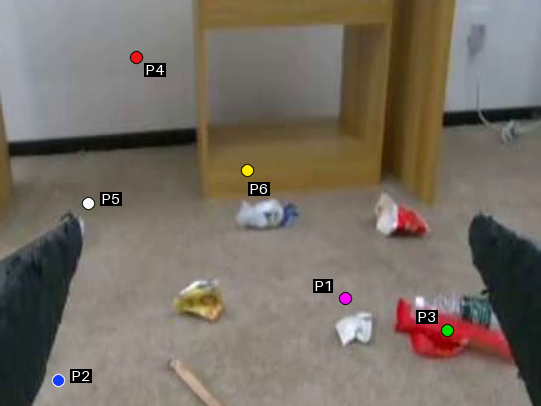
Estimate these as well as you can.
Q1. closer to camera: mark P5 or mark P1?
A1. Mark P1, it seems.

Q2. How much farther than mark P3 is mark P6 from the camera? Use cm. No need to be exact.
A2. That's about 57 centimeters.

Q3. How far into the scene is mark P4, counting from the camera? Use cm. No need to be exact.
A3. I'd say 179 centimeters.

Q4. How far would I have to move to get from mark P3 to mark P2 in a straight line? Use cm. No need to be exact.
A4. Approximately 72 centimeters.

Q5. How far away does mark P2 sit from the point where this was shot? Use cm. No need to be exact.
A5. I'd estimate 82 centimeters.

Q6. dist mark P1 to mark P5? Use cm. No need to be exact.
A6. I get 84 centimeters.

